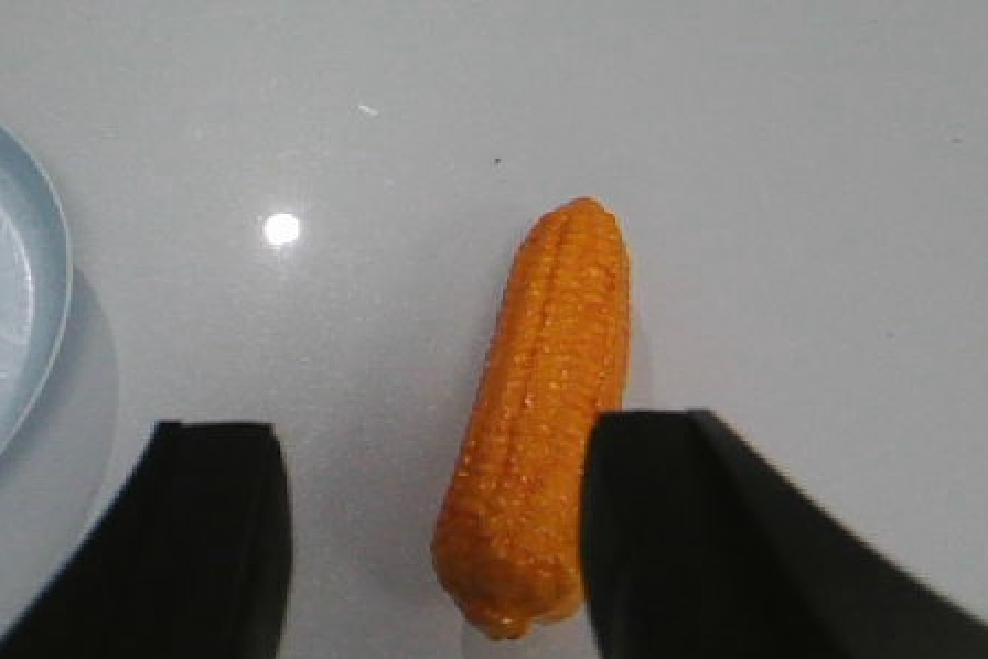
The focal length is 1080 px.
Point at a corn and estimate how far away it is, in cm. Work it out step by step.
Position in the image: (559, 355)
Endpoints: (495, 638), (579, 199)
Size in the image = √((579 − 495)² + (638 − 199)²) = 447 px
Actual size ≈ 13.5 cm
Depth = focal length × actual size / size in the image = 1080 × 13.5 / 447 = 32.6 cm
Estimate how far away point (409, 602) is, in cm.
31.5
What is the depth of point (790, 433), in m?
0.335
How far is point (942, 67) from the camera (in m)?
0.405
